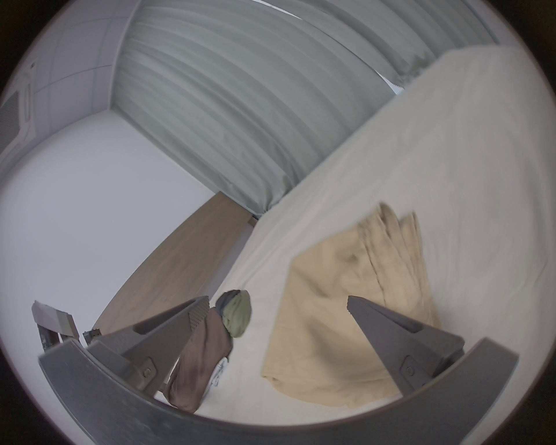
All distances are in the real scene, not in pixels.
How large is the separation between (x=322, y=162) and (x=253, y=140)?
0.51 metres

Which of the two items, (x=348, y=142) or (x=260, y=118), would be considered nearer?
(x=348, y=142)

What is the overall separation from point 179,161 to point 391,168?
63.77 inches

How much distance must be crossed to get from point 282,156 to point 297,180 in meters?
0.22

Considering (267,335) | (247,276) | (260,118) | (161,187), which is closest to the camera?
(267,335)

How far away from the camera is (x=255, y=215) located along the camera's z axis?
1.42 m

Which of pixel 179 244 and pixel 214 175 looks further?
pixel 214 175

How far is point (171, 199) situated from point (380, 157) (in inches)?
54.79

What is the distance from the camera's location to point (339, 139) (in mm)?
856

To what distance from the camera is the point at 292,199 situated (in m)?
0.90

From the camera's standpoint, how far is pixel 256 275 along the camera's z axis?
0.53 metres

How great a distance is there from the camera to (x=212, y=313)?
45.3 cm

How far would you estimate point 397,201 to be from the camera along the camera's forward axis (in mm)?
213

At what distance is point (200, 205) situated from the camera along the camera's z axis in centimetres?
123.3

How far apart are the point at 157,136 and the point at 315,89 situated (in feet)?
4.81

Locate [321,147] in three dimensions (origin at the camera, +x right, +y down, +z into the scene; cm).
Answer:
(30.1, -50.8, 92.6)

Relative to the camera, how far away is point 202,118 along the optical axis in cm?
96.5

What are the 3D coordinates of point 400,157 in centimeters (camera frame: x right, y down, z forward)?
(28.3, -15.1, 26.6)

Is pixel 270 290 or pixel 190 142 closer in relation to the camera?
pixel 270 290

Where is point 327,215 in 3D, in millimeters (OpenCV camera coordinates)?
(139, -22, 405)

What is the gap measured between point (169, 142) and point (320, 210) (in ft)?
5.01

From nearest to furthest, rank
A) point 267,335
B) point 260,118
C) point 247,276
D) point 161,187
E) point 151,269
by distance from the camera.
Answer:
point 267,335 < point 247,276 < point 151,269 < point 260,118 < point 161,187

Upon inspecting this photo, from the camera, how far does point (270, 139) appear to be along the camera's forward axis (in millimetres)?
1016
